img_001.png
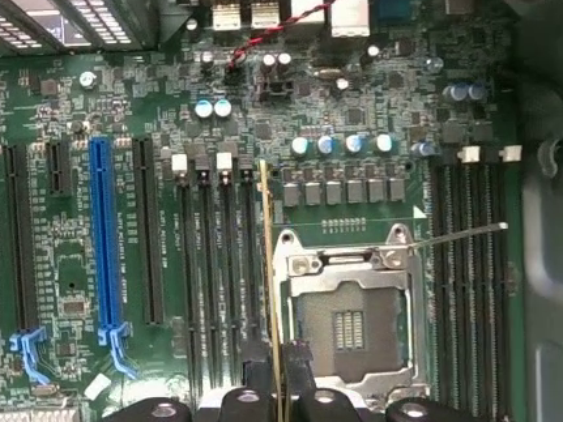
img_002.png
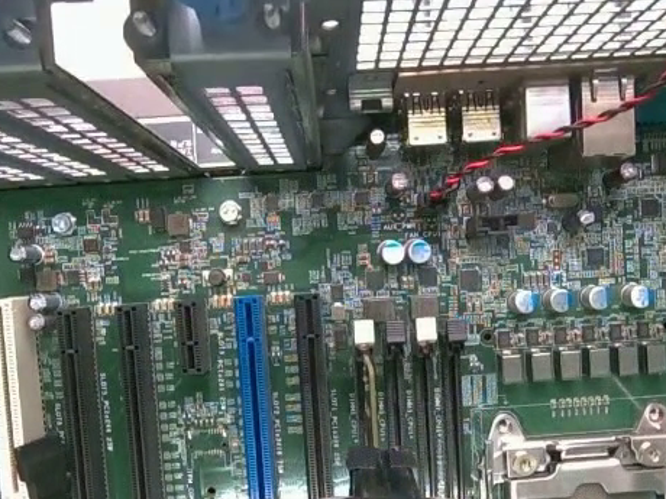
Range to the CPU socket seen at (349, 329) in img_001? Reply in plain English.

Looks like 0.259 meters.

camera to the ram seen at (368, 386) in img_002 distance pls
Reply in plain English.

0.199 meters, roughly.

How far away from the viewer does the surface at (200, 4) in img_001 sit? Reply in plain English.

The camera is 0.240 meters from the surface at (200, 4) in img_001.

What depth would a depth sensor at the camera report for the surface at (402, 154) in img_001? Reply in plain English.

Roughly 0.259 meters.

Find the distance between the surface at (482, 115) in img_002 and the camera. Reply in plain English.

About 0.188 meters from the camera.

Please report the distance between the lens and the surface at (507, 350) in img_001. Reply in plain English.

It's roughly 0.266 meters from the lens.

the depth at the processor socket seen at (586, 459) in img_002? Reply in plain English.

I'd say 0.196 meters.

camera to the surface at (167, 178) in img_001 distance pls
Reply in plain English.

That's 0.248 meters.

